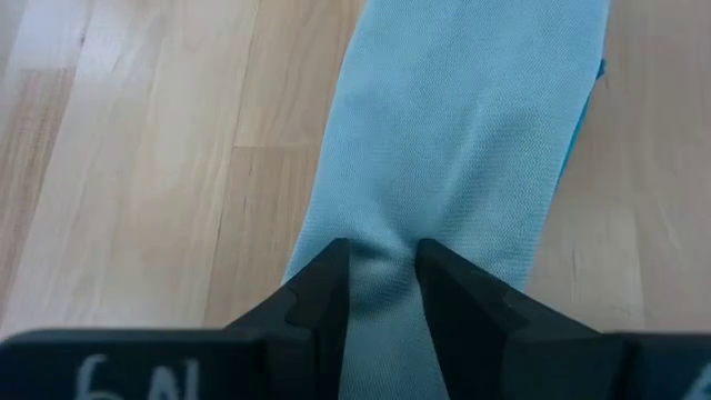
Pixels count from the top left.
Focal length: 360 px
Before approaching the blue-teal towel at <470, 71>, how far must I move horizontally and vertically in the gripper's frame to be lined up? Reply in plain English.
In the end effector's frame, pointing the fingers straight at the blue-teal towel at <470, 71> calls for a shift of 2.7 centimetres right and 5.4 centimetres up.
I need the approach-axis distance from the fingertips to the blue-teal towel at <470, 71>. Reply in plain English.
The gripper's remaining advance to be level with the blue-teal towel at <470, 71> is 3.1 centimetres.
